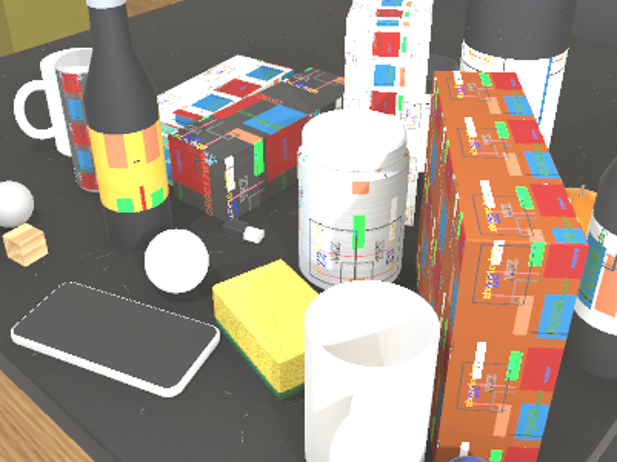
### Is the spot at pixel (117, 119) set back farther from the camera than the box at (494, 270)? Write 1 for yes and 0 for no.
1

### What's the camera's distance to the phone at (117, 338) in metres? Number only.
0.553

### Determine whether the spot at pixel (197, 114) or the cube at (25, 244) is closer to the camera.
cube at (25, 244)

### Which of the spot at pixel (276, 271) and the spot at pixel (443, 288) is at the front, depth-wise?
spot at pixel (443, 288)

